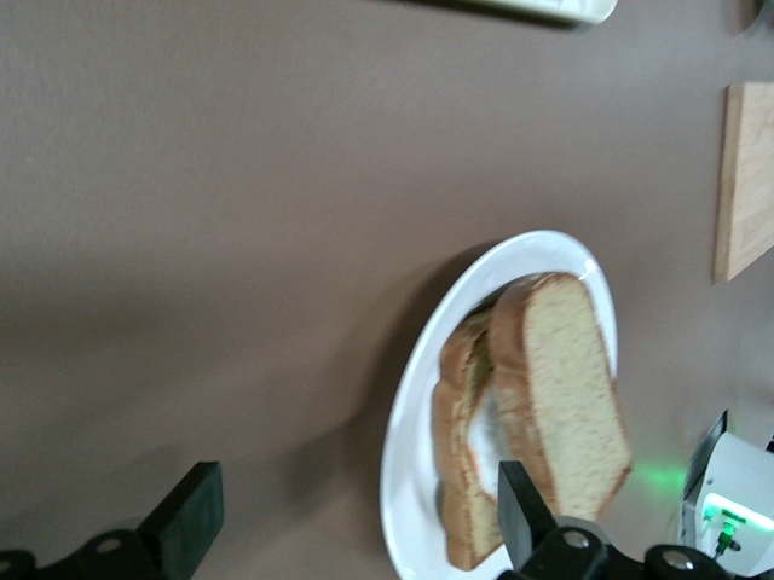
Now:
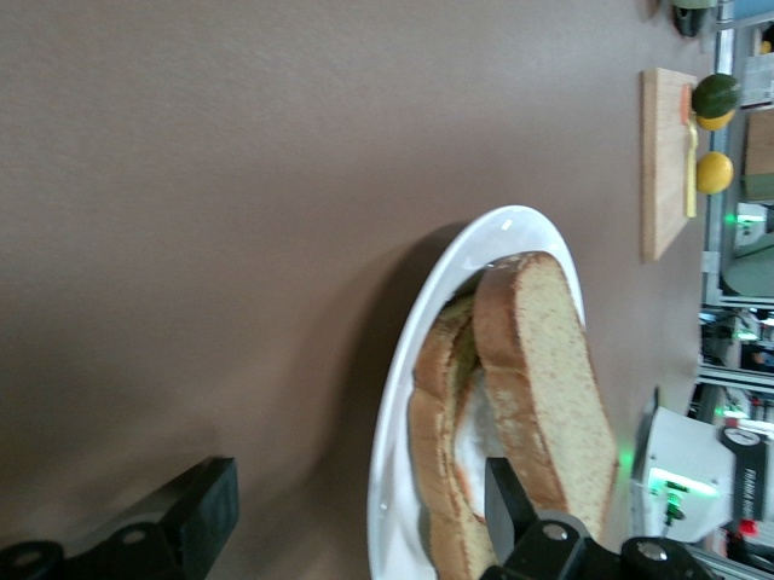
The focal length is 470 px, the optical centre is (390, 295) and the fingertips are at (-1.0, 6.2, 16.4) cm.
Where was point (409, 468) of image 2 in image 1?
[430, 444]
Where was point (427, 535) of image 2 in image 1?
[441, 502]
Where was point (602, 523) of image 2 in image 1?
[598, 517]
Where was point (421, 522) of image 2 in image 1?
[438, 491]
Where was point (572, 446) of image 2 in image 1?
[572, 444]
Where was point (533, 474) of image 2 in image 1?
[527, 461]
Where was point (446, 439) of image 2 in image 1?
[461, 424]
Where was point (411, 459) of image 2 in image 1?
[432, 437]
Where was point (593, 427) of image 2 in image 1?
[601, 432]
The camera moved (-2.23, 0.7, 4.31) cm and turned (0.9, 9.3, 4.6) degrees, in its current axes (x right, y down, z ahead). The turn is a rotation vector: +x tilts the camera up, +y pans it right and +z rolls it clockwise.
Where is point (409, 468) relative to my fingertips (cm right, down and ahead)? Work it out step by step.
Match in image 1: (430, 444)
Lens distortion: small
With the camera's turn undone = (430, 444) rotated by (-0.9, -9.3, -4.6) degrees = (366, 451)
Parallax in x = 366 - 409 = -43 px
Pixels from centre = 366 - 390 = -24 px
Depth = (focal length * move right - pixels from centre * move ahead) / parallax = (470 * (-2.23) - (-24) * 4.31) / (-43) = (-1048.1 - (-103.44)) / (-43) = -944.66 / (-43) = 22.0 cm
Right of the camera = (x - centre x) * depth / focal length = (409 - 390) * 22.0 / 470 = 0.9 cm
Down from the camera = (y - centre y) * depth / focal length = (468 - 295) * 22.0 / 470 = 8.1 cm
Offset = (right, down, depth) - fingertips = (0.9, 8.1, 22.0) - (-1.0, 6.2, 16.4) = (1.9, 1.9, 5.6) cm
Is that point where the fingertips would close? no
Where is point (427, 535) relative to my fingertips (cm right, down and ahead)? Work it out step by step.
Match in image 1: (441, 502)
Lens distortion: small
With the camera's turn undone = (441, 502) rotated by (-0.9, -9.3, -4.6) degrees = (381, 508)
Parallax in x = 381 - 427 = -46 px
Pixels from centre = 381 - 390 = -9 px
Depth = (focal length * move right - pixels from centre * move ahead) / parallax = (470 * (-2.23) - (-9) * 4.31) / (-46) = (-1048.1 - (-38.79)) / (-46) = -1009.31 / (-46) = 21.9 cm
Right of the camera ≈ 1.7 cm
Down from the camera ≈ 11.3 cm
Offset = (right, down, depth) - fingertips = (1.7, 11.3, 21.9) - (-1.0, 6.2, 16.4) = (2.7, 5.1, 5.5) cm
Is that point where the fingertips would close? no
